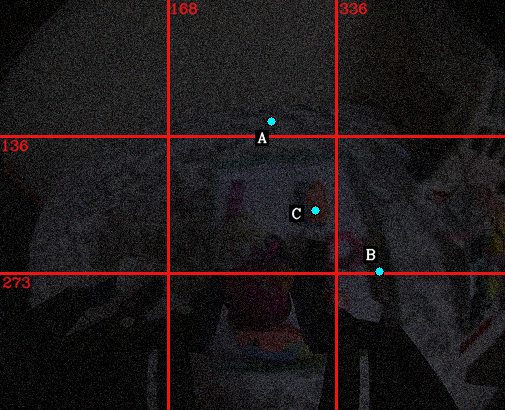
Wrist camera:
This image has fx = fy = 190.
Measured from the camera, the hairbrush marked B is 20.0 cm away.
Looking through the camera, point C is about 25.0 cm away.
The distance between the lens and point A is 38.8 cm.
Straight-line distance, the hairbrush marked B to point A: 35.8 cm.
